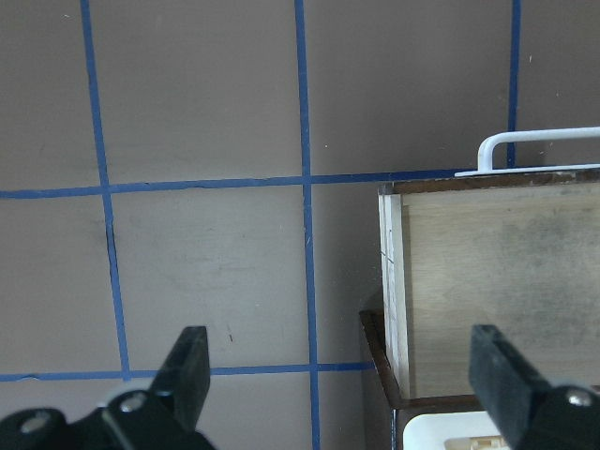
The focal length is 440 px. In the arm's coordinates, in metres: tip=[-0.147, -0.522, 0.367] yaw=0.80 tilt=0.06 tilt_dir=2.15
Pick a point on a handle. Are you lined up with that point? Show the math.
Handle: pixel (532, 136)
Going straight down, the gripper lands at: (320, 210)
Error right in the image ≈ 0.172 m
Error up in the image ≈ 0.077 m
Image right, in the arm's axes = (cos(yaw), sin(yaw)) = (cos(0.80), sin(0.80)) = (0.697, 0.717)
Image up, in the arm's axes = (-sin(yaw), cos(yaw)) = (-0.717, 0.697)
Move = error right × image right + error up × image up = 0.172 × (0.697, 0.717) + 0.077 × (-0.717, 0.697) = (0.065, 0.177) m
Goal = tip + move = (-0.147, -0.522) + (0.065, 0.177) = (-0.082, -0.345) m
Distance to move = √(0.065² + 0.177²) = 0.189 m
Lined up (within 0.02 m)? 0.189 ≥ 0.02, so no
